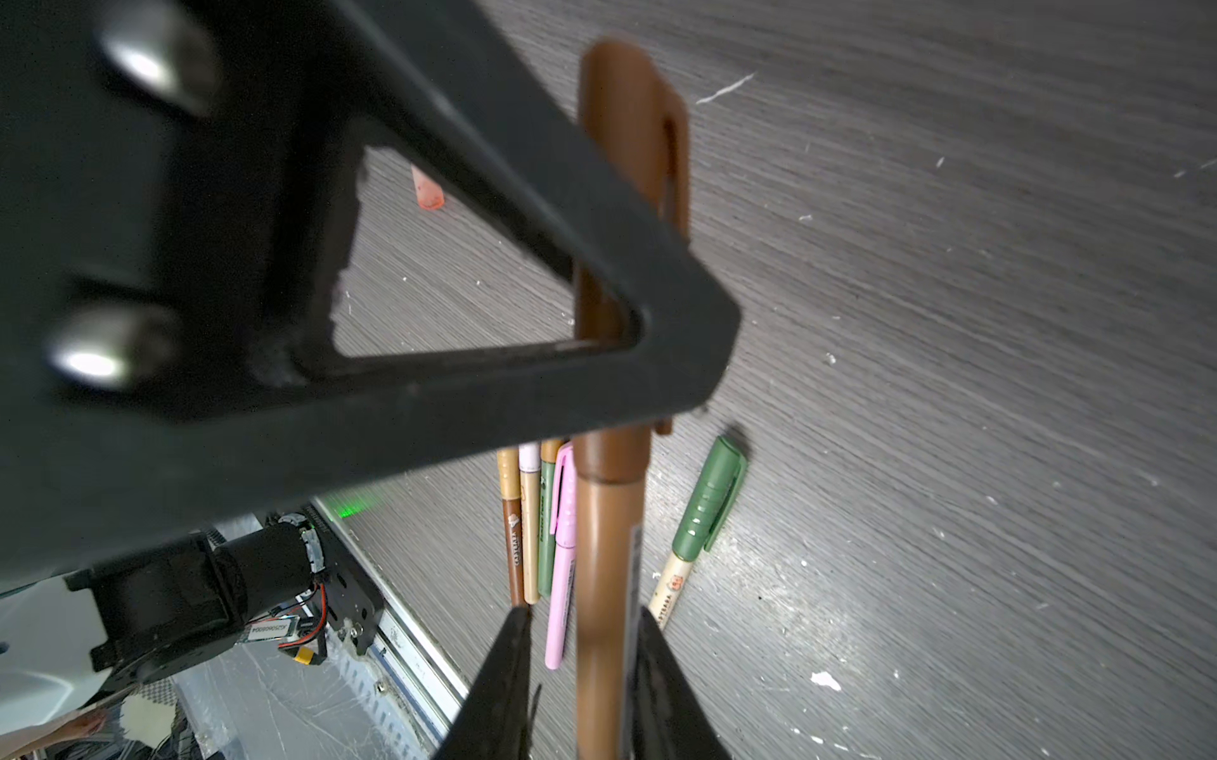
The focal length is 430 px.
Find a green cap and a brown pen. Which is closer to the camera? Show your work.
Green cap: pixel (724, 468), depth ≈ 18.7 cm
Brown pen: pixel (513, 542), depth ≈ 26.0 cm
Comparison: 18.7 < 26.0
Answer: green cap
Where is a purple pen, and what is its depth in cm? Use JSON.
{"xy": [560, 581], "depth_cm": 24.5}
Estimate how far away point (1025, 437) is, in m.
0.145
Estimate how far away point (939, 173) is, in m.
0.149
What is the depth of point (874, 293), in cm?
16.3
